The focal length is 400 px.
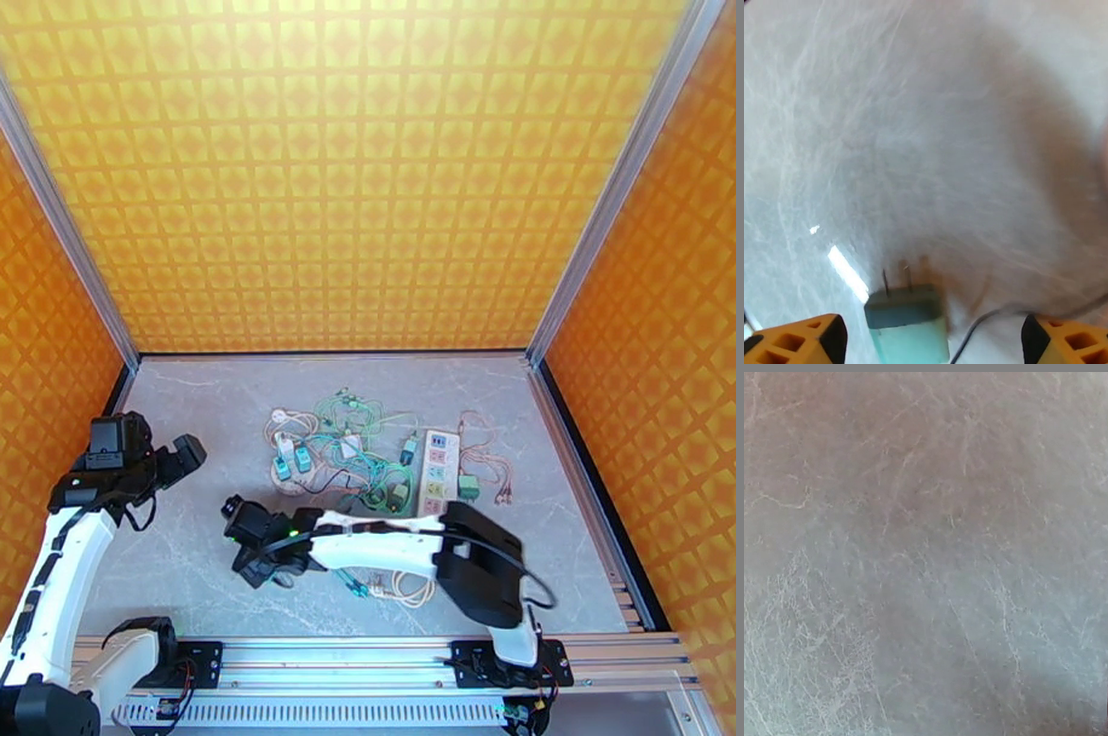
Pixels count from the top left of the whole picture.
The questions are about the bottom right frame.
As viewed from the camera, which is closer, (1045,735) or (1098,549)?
(1045,735)

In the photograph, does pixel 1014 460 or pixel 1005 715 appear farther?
pixel 1014 460

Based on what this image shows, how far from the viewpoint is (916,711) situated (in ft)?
0.822

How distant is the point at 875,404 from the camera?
0.290 meters

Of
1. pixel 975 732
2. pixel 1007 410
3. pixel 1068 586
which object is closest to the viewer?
pixel 975 732

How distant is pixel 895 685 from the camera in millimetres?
252

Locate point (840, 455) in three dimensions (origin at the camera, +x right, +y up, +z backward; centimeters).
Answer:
(-6.3, 7.1, -27.6)

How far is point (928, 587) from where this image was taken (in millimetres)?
270

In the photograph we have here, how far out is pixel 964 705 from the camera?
25.8 centimetres

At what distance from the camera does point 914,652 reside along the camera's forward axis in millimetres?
259

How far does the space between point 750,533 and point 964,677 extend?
179 mm

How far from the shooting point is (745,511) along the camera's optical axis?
9.99 inches

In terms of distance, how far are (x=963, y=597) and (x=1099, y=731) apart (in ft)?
0.513

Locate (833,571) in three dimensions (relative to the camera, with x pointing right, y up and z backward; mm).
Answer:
(-62, -10, -259)

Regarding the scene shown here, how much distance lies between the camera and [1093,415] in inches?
13.28

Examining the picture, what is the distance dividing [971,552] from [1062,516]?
84 millimetres

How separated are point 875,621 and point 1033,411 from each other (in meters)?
0.217

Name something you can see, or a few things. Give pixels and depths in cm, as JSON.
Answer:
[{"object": "grey marbled table", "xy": [858, 577], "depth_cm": 26.2}]
